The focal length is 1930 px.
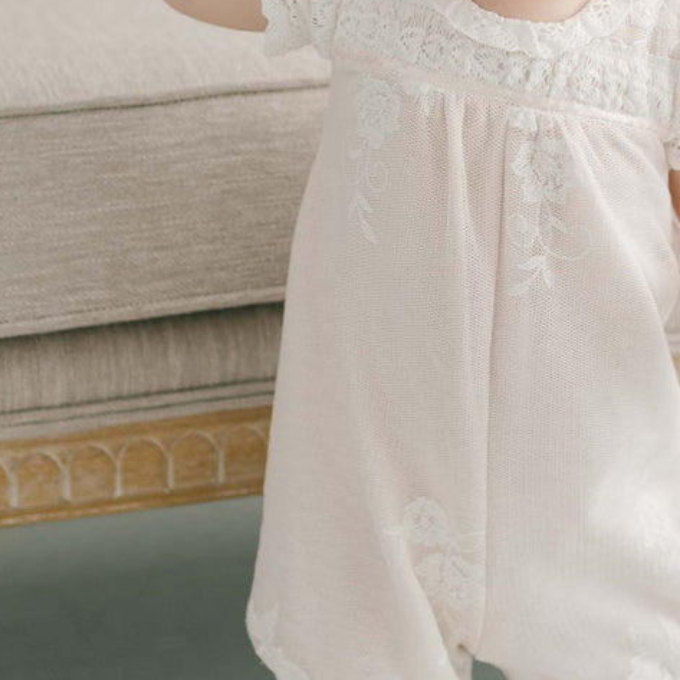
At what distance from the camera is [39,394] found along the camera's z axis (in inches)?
44.8

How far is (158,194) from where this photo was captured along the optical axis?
3.66 ft

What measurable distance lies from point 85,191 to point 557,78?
0.30 metres

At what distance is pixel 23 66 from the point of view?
1.13m

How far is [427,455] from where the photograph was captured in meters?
1.00

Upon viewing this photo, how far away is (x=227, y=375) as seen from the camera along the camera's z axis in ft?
3.82

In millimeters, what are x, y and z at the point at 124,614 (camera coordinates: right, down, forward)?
(-186, 237, 1671)

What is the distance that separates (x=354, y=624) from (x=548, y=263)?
0.73 ft

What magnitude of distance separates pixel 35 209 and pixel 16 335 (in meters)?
0.08

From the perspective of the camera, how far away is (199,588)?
1.72 meters

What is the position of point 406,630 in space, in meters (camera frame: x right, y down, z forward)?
(0.04, 0.15, 1.02)

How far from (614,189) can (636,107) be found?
1.7 inches

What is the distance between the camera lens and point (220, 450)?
118cm

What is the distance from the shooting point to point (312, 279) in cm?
100

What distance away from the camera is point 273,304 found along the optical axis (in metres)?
1.18

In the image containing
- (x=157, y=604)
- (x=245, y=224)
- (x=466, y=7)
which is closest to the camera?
(x=466, y=7)

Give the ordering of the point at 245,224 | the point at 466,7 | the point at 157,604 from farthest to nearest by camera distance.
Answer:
the point at 157,604, the point at 245,224, the point at 466,7

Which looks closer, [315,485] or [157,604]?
[315,485]

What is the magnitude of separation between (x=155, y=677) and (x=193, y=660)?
0.13 ft

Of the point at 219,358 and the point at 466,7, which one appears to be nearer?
the point at 466,7

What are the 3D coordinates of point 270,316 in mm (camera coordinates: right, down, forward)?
(-42, -14, 1174)

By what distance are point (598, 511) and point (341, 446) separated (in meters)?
0.14
